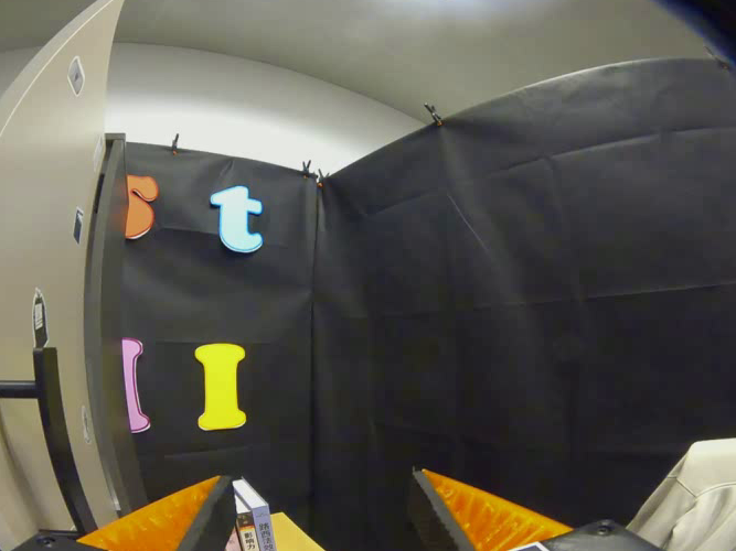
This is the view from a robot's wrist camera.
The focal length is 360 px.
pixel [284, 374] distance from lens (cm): 105.0
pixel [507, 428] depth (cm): 59.9
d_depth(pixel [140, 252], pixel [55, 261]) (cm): 61.5
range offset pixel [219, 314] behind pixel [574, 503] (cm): 51.4
